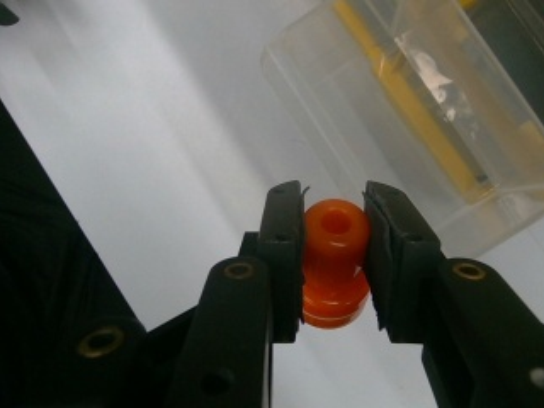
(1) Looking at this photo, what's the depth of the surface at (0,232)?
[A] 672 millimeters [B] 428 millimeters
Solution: [B]
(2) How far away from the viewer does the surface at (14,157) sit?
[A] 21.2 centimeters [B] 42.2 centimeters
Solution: [B]
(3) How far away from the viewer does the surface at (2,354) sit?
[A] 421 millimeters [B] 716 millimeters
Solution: [A]
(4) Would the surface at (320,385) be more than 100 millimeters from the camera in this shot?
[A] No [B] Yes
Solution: [B]
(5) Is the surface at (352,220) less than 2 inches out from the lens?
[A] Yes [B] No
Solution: [B]
